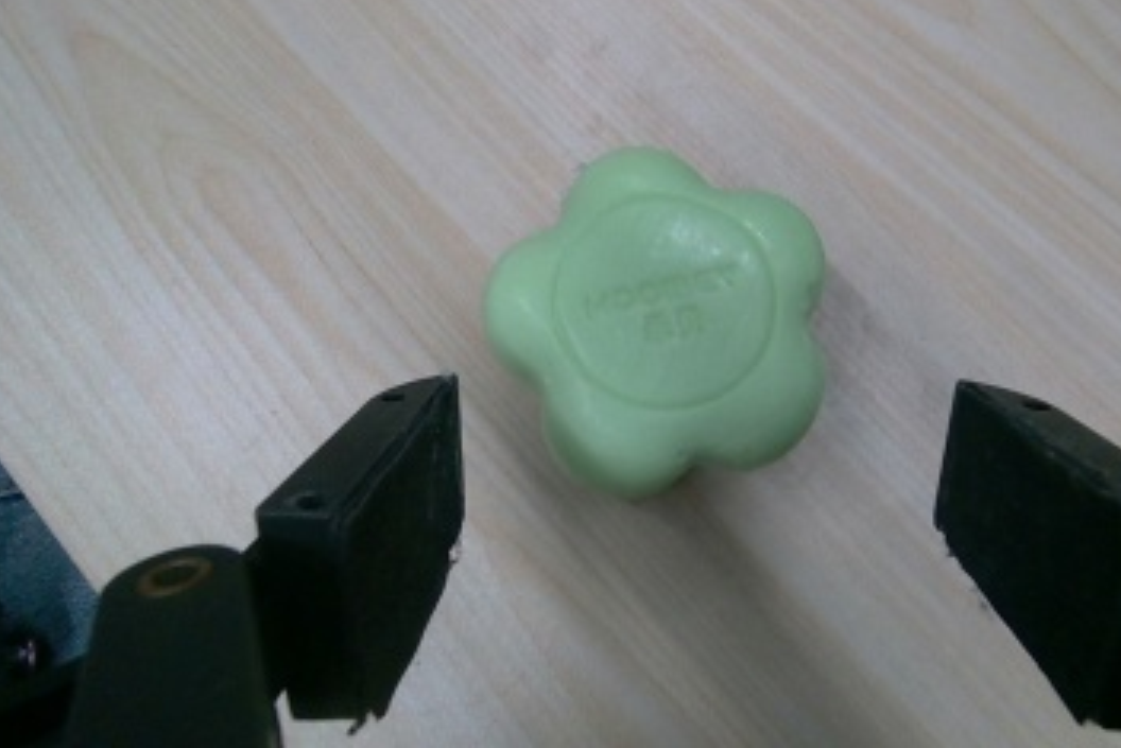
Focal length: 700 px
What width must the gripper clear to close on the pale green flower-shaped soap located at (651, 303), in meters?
roughly 0.057 meters
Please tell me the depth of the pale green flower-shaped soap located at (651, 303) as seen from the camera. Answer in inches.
The pale green flower-shaped soap located at (651, 303) sits about 4.7 inches away.
